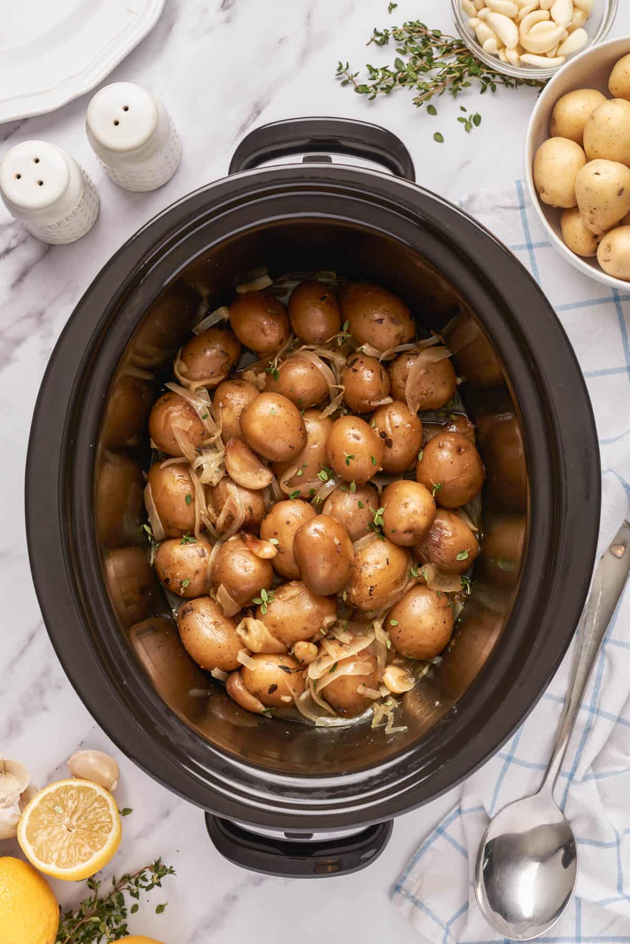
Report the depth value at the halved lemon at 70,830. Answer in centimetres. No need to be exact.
67 cm
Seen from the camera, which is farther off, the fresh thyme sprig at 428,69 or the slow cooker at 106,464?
The fresh thyme sprig
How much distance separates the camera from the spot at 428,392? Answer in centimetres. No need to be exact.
63 cm
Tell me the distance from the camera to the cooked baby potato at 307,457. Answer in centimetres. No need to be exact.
63 cm
